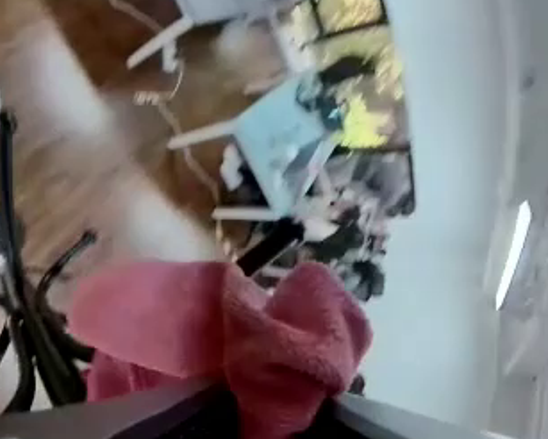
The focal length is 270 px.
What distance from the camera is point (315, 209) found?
6.309 feet

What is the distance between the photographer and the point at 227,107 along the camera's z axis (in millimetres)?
2487

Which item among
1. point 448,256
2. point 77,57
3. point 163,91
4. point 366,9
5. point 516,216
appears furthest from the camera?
point 448,256

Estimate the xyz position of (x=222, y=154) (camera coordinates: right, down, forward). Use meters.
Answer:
(-0.476, -0.606, 2.451)

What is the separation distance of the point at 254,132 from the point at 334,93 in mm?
846

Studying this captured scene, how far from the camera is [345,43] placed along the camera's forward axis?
9.867ft

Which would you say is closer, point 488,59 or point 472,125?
point 488,59

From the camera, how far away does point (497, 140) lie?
8.315 feet

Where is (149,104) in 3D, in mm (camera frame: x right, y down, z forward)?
(-927, -870, 1849)

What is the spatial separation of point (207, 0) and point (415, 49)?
7.670 feet

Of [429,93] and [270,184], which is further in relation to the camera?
[429,93]

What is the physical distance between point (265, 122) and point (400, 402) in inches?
118.59

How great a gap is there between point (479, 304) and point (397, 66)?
10.339 ft

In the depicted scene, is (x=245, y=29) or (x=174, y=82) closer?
(x=174, y=82)

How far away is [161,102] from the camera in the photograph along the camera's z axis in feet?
6.32

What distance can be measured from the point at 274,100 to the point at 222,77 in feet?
3.19

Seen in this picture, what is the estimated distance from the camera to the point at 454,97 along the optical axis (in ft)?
8.42

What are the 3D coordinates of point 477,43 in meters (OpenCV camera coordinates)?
(2.029, -1.804, 2.095)

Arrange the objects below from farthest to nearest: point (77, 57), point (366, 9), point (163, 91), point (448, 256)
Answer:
point (448, 256) → point (366, 9) → point (163, 91) → point (77, 57)

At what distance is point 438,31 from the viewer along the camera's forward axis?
224.5 cm

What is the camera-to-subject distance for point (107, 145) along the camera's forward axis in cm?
163.2

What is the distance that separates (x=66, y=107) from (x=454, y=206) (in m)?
4.29

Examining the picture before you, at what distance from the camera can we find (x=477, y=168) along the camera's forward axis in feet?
9.40
